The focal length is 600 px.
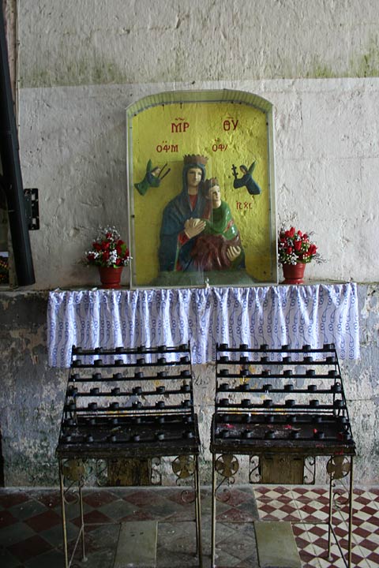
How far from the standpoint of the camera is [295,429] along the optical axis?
385 cm

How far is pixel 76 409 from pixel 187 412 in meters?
0.79

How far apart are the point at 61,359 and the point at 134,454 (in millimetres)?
1656

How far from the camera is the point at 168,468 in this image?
17.7 ft

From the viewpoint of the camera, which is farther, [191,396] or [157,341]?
[157,341]

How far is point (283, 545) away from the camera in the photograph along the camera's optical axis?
4.23 meters

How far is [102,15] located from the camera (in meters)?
5.44

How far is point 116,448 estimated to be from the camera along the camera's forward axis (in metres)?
3.66

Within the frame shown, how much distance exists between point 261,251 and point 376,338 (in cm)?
129

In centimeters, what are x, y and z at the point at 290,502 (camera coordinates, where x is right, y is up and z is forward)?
(85, -183, 502)

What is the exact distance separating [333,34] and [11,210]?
10.8ft

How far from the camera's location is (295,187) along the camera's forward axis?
5473 millimetres

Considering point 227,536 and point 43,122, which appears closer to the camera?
point 227,536

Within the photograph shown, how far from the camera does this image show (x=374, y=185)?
5.43 metres

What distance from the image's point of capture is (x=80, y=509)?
4.60 metres

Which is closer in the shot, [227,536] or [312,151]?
[227,536]

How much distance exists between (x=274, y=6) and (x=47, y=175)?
2.56 meters

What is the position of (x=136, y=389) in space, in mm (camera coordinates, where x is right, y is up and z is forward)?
(-356, -705, 3998)

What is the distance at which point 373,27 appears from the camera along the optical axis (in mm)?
5398

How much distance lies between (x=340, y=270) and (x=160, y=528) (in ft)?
8.95

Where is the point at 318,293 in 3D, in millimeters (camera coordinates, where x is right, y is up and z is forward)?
(1090, -77, 5051)
